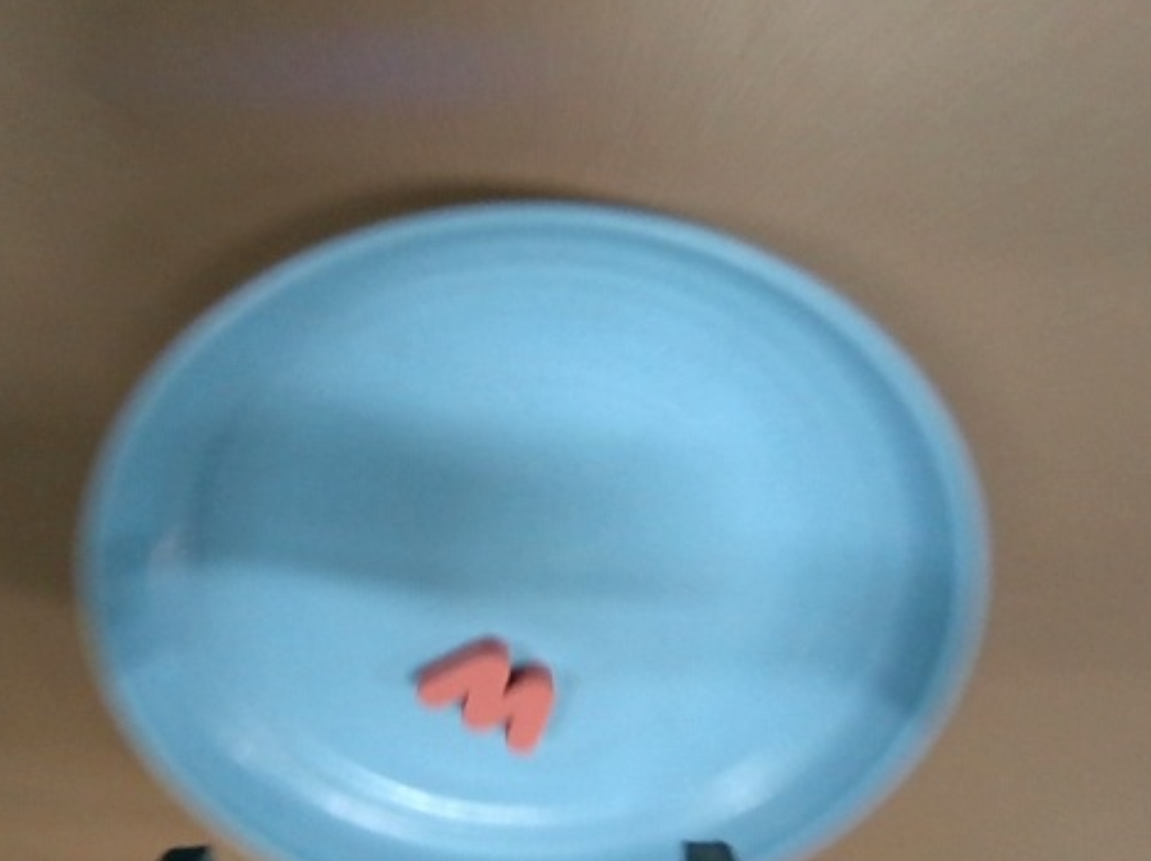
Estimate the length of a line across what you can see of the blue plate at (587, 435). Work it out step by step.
Real span ≈ 19.6 cm
Edge pixels: (82, 567), (985, 567)
Span in the image = 985 - 82 = 903 px
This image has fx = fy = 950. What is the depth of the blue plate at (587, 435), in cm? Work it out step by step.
Distance from the camera = focal length × real span / span in the image = 950 × 19.6 / 903 = 20.6 cm
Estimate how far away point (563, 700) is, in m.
0.249
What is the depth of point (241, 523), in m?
0.218
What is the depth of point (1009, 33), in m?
0.175
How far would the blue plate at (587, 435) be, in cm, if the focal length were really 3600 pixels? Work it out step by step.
Distance from the camera = focal length × real span / span in the image = 3600 × 19.6 / 903 = 78.1 cm
